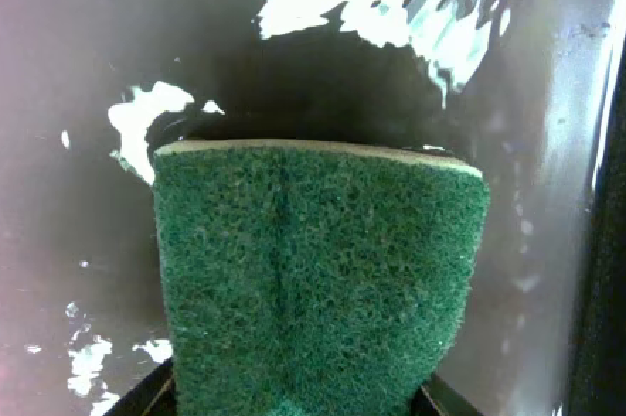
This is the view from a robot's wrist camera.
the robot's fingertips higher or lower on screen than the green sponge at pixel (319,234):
lower
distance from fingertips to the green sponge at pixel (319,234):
3.8 cm
